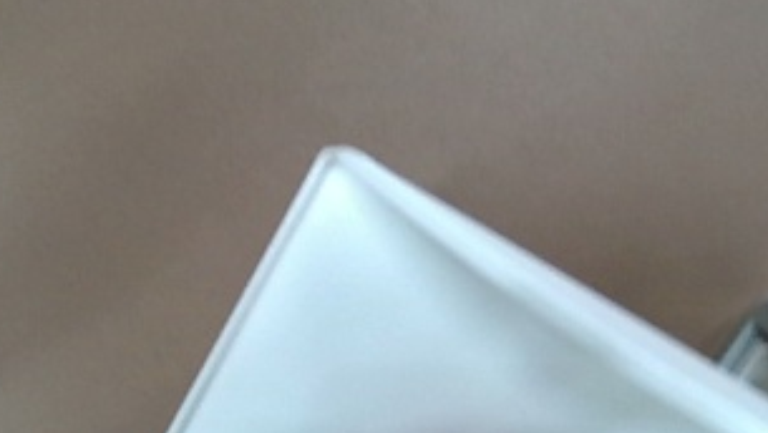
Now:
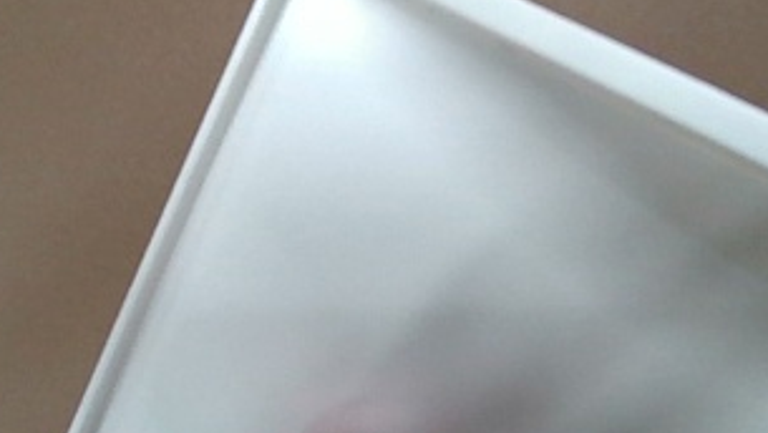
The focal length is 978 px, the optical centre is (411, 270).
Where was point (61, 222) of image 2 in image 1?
[132, 267]
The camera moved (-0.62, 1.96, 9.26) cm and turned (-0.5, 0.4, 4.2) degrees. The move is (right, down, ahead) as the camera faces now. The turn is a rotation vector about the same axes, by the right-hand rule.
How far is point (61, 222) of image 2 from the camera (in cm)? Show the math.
Same point in image 1: (132, 267)
Lens distortion: small
Without the rotation = (132, 267) rotated by (0.5, -0.4, -4.2) degrees = (125, 279)
Disparity in x = 125 − 61 = 64 px
Pixels from centre = 125 − 411 = -286 px
Depth = (focal length × move right − pixels from centre × move ahead) ÷ disparity = (978 × (-0.62) − (-286) × 9.26) ÷ 64 = (-606.36 − (-2648.36)) ÷ 64 = 2042 ÷ 64 = 31.9 cm
